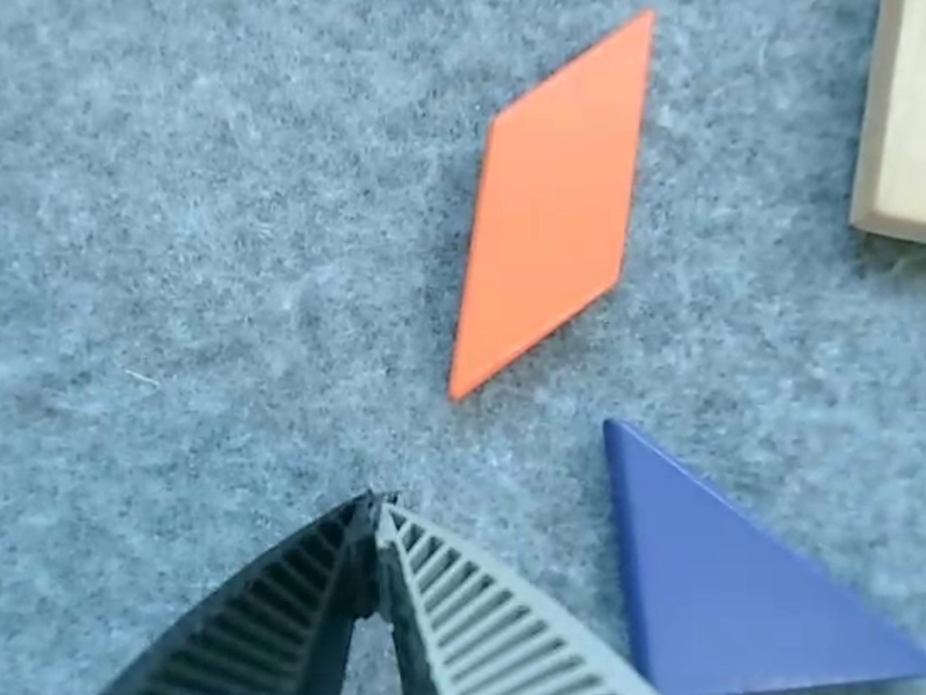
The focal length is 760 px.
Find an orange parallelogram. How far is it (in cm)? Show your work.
Location: (555, 207)
Endpoints: (479, 193), (630, 216)
Apparent size = √((630 − 479)² + (216 − 193)²) = 153 px
Real size ≈ 2.5 cm
Distance from the camera = focal length × real size ÷ apparent size = 760 × 2.5 ÷ 153 = 12.4 cm
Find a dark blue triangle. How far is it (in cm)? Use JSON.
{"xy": [733, 589], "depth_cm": 12.1}
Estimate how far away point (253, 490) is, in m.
0.132
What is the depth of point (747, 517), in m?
0.122
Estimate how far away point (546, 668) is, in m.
0.087
